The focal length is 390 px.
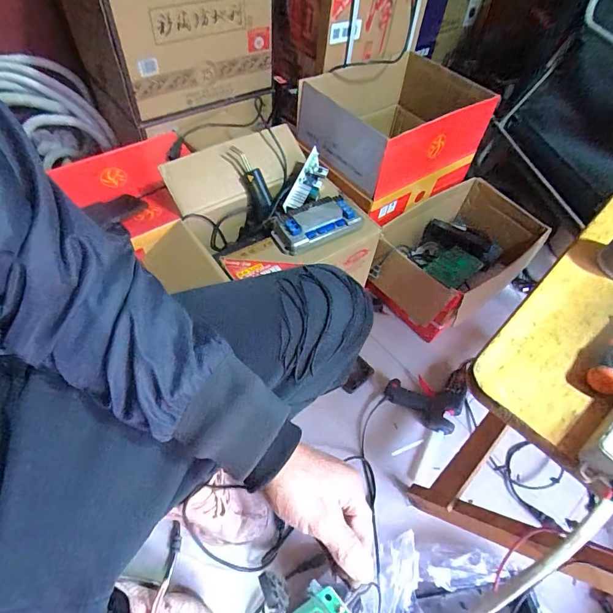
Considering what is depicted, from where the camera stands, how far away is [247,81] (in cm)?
95.4

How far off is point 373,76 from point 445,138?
23.4cm

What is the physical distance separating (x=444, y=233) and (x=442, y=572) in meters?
0.763

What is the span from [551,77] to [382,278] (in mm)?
738

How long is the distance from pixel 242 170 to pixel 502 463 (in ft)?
2.645

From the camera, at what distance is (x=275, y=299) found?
0.402m

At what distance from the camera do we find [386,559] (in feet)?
2.254

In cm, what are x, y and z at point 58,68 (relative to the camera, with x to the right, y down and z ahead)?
(-61.7, -59.3, 97.9)

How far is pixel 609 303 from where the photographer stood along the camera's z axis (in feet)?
1.193

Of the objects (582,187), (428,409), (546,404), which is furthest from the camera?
(582,187)

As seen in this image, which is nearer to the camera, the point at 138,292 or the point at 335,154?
the point at 138,292

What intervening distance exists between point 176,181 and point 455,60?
1.276m

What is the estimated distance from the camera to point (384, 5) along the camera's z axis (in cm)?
89.5

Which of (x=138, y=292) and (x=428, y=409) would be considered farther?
(x=428, y=409)

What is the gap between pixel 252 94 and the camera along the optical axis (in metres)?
0.978

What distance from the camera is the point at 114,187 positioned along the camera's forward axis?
858mm

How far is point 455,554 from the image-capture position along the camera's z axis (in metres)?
0.669

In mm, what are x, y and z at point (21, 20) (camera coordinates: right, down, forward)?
(-659, -661, 910)

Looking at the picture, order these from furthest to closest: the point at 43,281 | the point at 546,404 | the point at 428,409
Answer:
1. the point at 428,409
2. the point at 546,404
3. the point at 43,281

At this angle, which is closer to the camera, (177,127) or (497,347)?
(497,347)

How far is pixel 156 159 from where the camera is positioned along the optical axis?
0.890 metres

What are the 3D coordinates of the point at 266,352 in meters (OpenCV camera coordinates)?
(-0.040, 0.045, 0.391)

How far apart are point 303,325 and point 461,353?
689 mm
